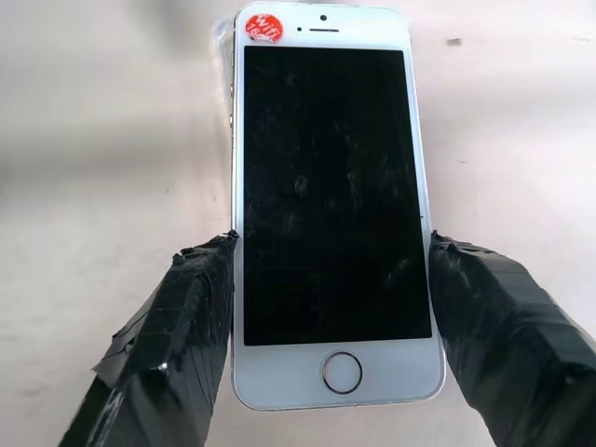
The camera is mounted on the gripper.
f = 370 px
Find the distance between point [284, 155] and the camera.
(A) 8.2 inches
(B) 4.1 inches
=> (B) 4.1 inches
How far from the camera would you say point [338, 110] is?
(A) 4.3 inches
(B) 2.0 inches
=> (A) 4.3 inches
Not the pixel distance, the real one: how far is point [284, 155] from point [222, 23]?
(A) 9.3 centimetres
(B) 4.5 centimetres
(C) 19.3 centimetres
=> (A) 9.3 centimetres
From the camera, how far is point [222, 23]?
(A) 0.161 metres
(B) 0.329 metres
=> (A) 0.161 metres
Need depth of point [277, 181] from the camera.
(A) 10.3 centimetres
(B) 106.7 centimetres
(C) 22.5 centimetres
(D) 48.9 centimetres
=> (A) 10.3 centimetres
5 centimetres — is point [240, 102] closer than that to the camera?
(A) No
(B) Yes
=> (A) No
